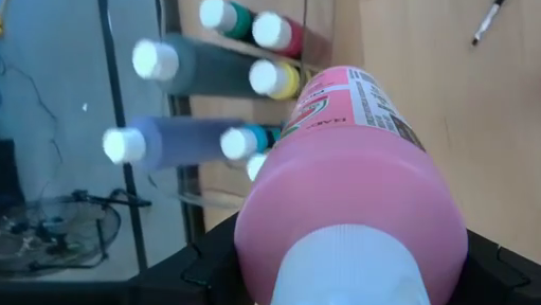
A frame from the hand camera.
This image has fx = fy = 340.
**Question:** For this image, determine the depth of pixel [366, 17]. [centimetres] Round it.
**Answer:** 34 centimeters

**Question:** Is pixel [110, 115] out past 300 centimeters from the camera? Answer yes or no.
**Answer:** No

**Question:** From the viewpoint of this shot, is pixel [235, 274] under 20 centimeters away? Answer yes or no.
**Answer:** Yes

